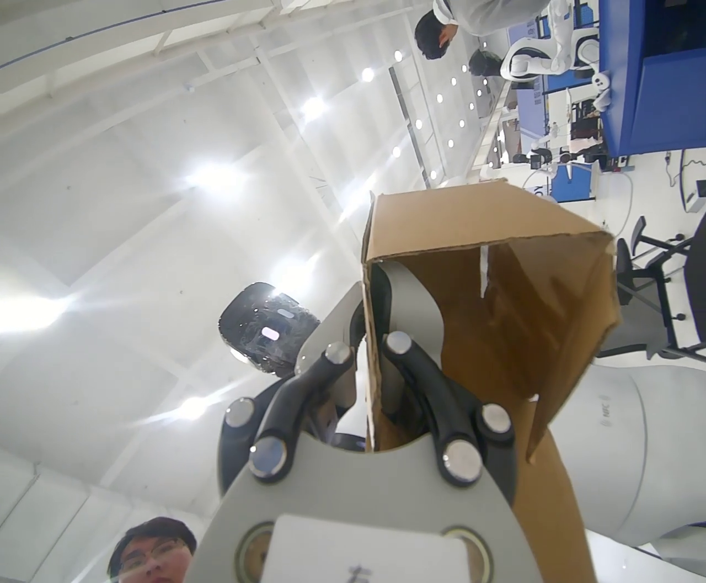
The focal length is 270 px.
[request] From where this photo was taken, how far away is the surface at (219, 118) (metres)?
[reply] 3.68 metres
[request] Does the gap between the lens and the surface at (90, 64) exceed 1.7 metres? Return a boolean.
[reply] true
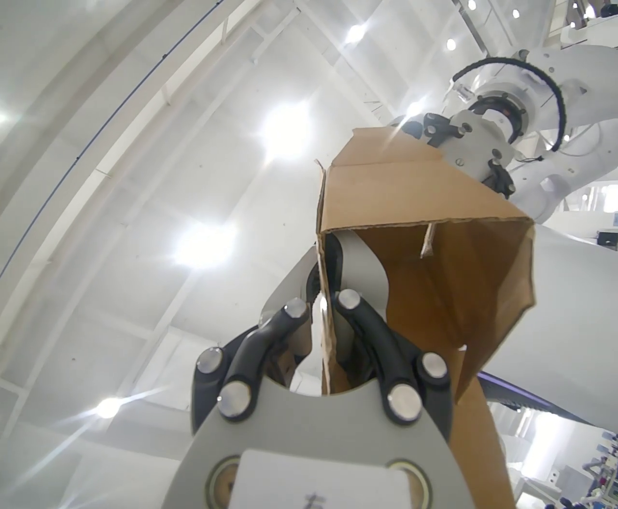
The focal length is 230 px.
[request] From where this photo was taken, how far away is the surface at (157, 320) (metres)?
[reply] 3.97 metres
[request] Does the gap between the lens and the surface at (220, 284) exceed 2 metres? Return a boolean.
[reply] true
